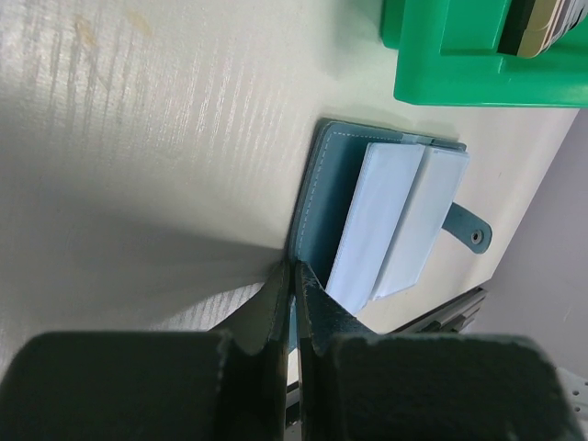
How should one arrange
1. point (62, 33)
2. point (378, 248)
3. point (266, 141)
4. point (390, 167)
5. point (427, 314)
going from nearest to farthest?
point (62, 33)
point (266, 141)
point (390, 167)
point (378, 248)
point (427, 314)

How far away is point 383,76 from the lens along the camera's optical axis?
0.481 ft

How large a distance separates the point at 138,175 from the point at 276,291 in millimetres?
49

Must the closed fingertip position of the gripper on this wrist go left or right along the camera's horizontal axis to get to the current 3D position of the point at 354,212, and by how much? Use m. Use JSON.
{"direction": "right", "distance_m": 0.026}

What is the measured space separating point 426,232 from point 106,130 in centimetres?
19.8

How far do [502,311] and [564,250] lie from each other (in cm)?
17.2

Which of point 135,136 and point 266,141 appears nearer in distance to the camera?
point 135,136

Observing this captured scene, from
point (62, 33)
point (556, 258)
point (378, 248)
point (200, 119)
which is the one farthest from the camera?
point (556, 258)

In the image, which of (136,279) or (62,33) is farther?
(136,279)

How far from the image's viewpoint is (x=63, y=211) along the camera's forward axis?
79 millimetres

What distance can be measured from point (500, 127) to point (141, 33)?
1.035 feet

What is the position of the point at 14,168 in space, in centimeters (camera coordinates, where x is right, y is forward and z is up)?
(-5.5, 6.9, 1.1)

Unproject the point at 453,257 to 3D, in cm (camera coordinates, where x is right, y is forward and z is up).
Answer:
(17.2, 39.6, -3.5)

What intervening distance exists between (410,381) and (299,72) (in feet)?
0.334

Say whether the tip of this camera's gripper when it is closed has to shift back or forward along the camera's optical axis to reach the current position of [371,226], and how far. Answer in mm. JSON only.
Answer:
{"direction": "forward", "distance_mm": 22}

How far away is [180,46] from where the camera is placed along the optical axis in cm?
8.2

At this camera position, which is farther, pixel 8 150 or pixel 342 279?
pixel 342 279

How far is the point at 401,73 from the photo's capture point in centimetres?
10.8

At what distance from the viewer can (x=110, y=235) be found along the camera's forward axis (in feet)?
0.293

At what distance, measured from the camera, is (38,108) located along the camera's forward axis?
6.8 centimetres

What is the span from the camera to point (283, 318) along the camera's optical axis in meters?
0.090

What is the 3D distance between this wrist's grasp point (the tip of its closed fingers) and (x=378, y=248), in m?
0.060

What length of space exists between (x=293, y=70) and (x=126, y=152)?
56mm

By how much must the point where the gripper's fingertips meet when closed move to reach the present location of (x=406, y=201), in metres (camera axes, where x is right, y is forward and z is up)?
(0.060, 0.043, 0.030)

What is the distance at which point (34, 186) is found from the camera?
73 millimetres

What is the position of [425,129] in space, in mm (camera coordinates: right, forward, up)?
(71, 197, 53)

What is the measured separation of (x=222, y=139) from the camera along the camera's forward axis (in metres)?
0.102
